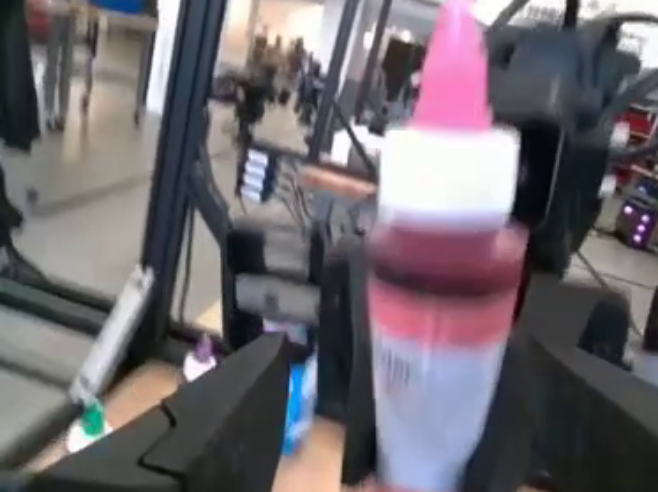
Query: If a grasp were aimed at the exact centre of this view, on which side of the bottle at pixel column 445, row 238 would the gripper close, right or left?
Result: Left
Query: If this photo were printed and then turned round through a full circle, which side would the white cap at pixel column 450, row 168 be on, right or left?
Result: Right
